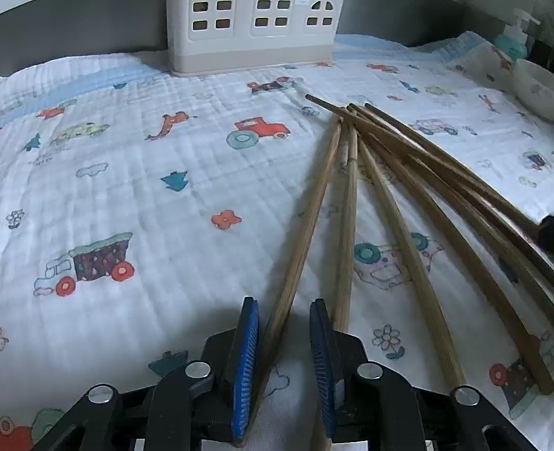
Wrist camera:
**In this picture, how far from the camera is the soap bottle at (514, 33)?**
approximately 37.7 centimeters

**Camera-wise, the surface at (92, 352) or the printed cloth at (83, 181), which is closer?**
the surface at (92, 352)

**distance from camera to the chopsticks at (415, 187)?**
approximately 18.5 centimeters

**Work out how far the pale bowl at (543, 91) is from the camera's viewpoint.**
approximately 31.5 centimeters

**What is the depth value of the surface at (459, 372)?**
approximately 10.9 centimeters

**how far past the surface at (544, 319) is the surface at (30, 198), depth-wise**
approximately 3.5 centimeters

